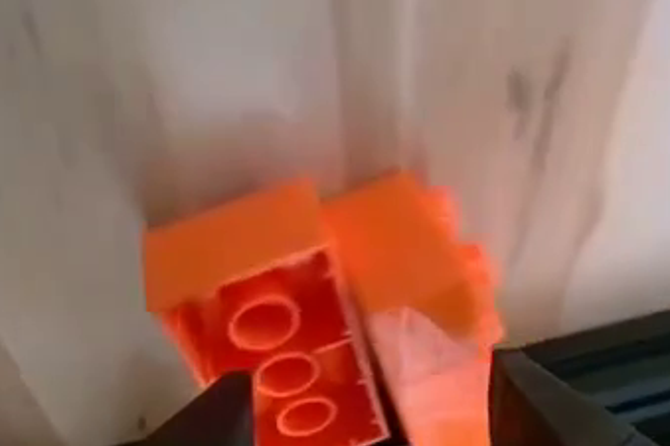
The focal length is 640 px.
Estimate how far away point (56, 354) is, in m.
0.135
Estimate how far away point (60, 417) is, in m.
0.149
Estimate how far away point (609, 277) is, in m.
0.160
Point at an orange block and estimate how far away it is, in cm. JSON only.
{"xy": [244, 289], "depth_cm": 10.7}
